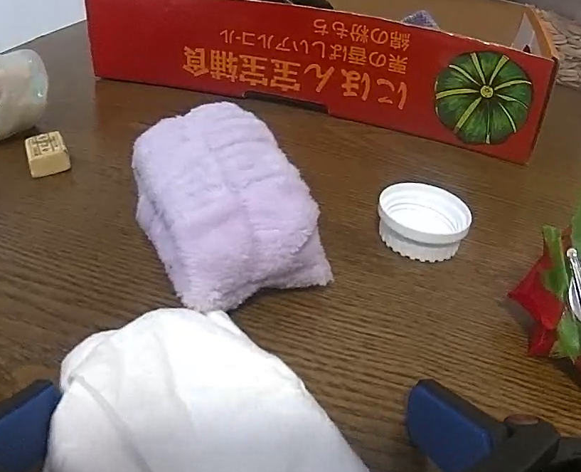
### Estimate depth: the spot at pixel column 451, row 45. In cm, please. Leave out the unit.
27.7

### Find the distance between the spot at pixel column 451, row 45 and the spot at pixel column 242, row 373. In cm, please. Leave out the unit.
23.0

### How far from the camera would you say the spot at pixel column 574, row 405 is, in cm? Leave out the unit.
15.8

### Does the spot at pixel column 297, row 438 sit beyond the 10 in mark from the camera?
No

